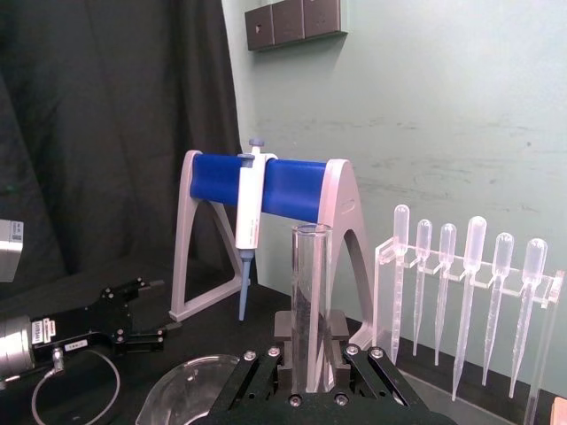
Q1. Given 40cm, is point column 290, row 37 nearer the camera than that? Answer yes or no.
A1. No

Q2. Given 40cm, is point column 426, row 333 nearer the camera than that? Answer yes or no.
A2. No

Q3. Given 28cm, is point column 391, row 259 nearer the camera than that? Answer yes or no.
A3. No

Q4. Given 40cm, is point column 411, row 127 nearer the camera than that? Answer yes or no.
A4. No

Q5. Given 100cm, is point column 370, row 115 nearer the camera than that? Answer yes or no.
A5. Yes

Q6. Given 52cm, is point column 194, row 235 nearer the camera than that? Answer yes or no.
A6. No

